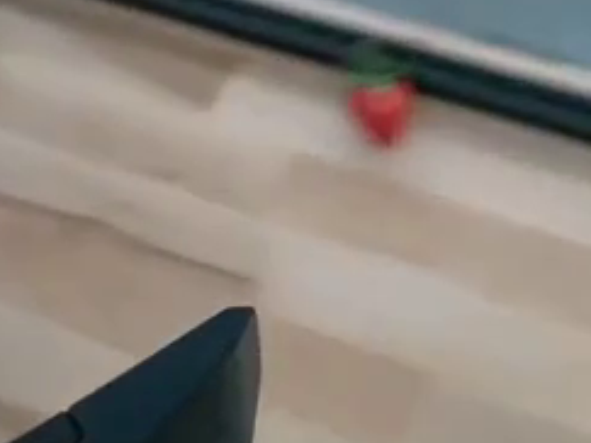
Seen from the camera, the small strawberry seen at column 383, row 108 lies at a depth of 402 mm.
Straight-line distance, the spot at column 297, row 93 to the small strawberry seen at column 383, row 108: 63 mm.
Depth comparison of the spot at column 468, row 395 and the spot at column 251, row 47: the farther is the spot at column 251, row 47.
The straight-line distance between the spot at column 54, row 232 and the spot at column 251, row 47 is 149 mm.
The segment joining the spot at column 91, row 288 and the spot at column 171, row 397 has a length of 359 mm.
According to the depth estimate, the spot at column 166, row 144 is 450 mm from the camera.
